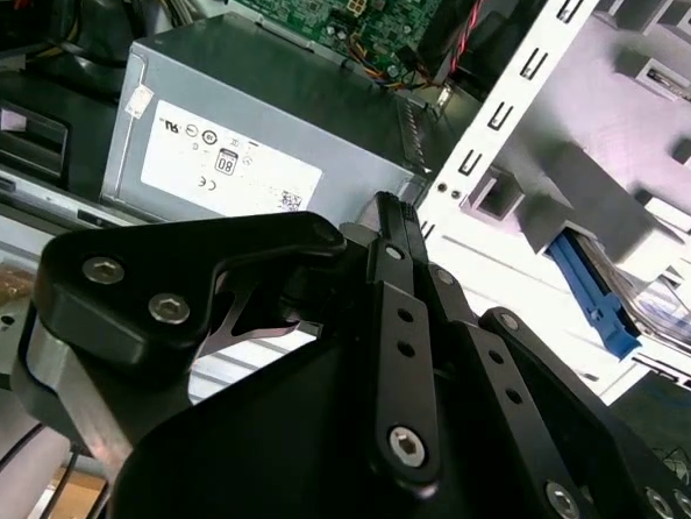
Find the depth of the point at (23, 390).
3.4 in
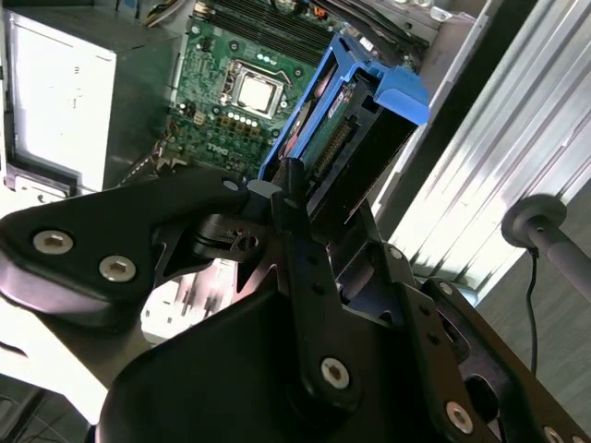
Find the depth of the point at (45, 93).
11.5 in
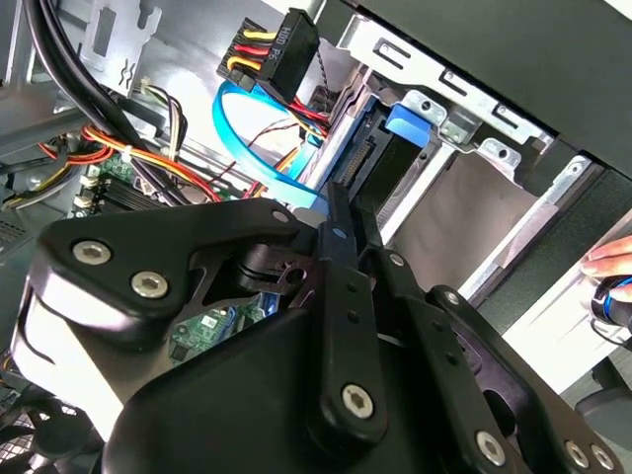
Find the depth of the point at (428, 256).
10.5 in
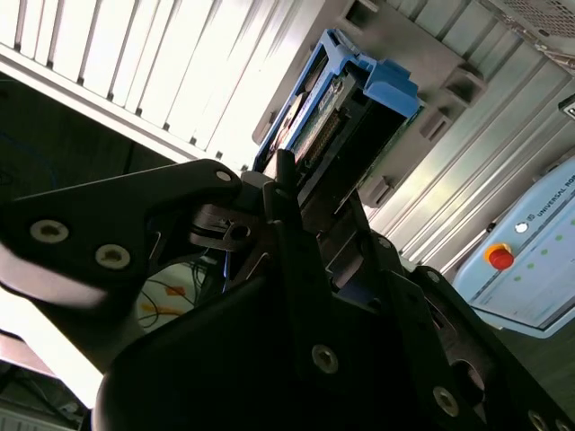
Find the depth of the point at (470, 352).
4.0 in
